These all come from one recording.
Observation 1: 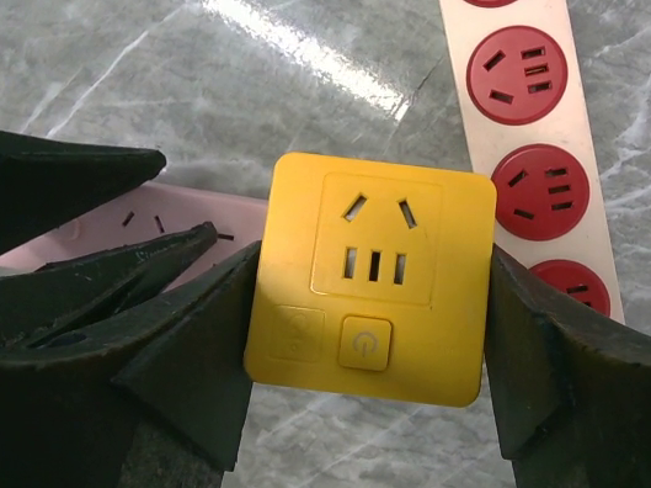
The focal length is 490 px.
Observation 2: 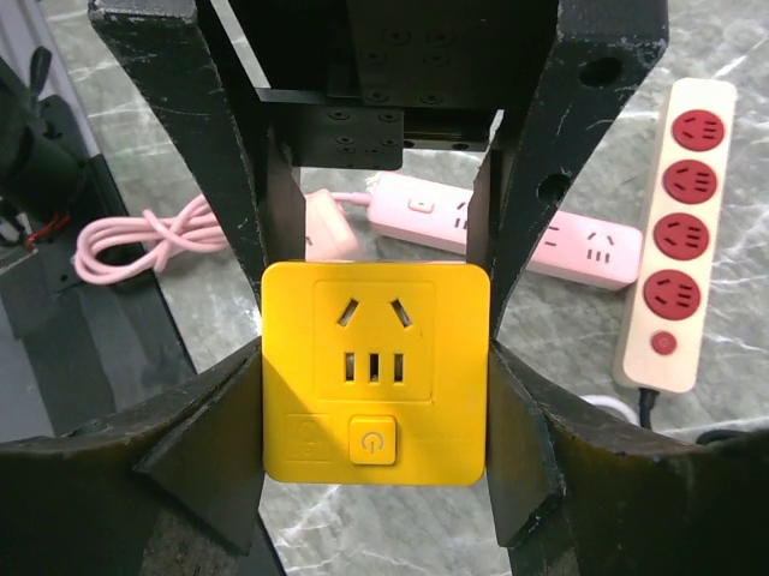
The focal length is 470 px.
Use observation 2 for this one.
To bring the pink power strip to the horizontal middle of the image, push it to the left.
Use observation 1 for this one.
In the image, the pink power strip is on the left.
